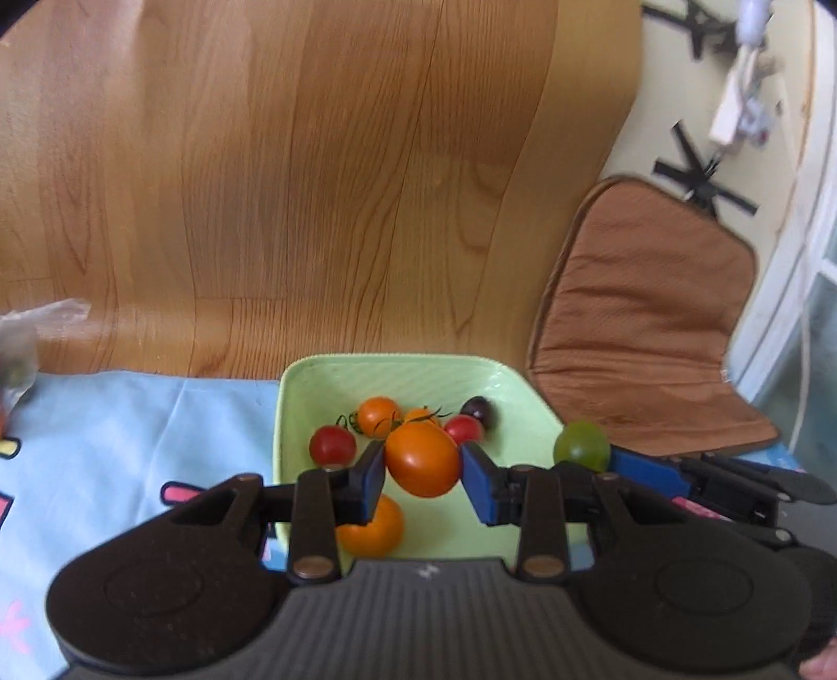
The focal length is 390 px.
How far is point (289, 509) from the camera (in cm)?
8.6
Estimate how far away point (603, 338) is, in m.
0.346
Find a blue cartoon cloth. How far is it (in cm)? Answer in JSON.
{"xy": [111, 447], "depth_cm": 17.6}
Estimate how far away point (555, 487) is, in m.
0.086
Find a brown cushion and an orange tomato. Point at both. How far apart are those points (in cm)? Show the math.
Brown cushion: pixel (649, 286), depth ≈ 32.7 cm
Orange tomato: pixel (422, 456), depth ≈ 12.6 cm
Gap across the image ≈ 23.5 cm
Depth gap = 32.7 - 12.6 = 20.1 cm
Straight-line distance = √(gap across the image² + depth gap²) = √(23.5² + 20.1²) = 30.9 cm
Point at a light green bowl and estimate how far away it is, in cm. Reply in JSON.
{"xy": [320, 388], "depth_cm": 22.9}
